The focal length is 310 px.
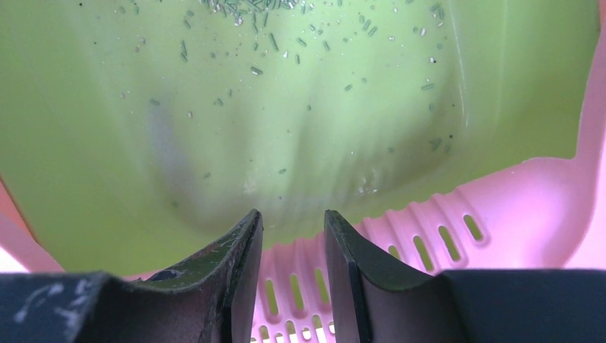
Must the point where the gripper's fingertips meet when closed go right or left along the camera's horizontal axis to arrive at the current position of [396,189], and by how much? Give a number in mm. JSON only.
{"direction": "right", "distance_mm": 69}

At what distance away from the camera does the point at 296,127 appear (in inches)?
8.18

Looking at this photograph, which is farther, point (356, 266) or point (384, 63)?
point (384, 63)

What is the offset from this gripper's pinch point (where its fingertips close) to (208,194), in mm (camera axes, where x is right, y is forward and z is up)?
(-61, 64, 6)

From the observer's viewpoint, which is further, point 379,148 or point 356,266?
point 379,148

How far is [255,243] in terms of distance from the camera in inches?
4.82

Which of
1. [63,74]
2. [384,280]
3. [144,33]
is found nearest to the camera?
[384,280]

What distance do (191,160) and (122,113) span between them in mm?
52

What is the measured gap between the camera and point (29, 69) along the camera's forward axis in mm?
161

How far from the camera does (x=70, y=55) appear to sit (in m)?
0.180

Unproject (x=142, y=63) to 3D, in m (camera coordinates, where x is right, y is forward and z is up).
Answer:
(-0.105, 0.200, 0.072)

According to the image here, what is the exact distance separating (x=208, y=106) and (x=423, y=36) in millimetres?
147

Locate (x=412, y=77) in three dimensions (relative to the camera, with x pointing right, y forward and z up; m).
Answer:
(0.072, 0.202, 0.063)

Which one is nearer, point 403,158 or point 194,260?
point 194,260

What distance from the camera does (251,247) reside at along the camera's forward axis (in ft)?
0.365

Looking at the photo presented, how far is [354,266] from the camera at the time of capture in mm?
82

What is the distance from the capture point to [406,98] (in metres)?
0.205

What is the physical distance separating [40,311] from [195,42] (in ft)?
0.669

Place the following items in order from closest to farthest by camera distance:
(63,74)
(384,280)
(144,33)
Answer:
(384,280), (63,74), (144,33)

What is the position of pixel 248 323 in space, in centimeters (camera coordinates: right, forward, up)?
(-1.9, 10.6, -5.1)

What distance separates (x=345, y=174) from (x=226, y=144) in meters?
0.084

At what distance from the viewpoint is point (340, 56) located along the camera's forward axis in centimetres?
20.1

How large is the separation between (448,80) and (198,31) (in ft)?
0.546

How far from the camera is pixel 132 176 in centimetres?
19.8

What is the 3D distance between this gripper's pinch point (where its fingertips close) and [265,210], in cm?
6.9

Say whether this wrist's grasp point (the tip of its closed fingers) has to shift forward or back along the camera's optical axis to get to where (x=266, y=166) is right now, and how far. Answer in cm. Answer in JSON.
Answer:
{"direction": "forward", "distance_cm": 6.0}
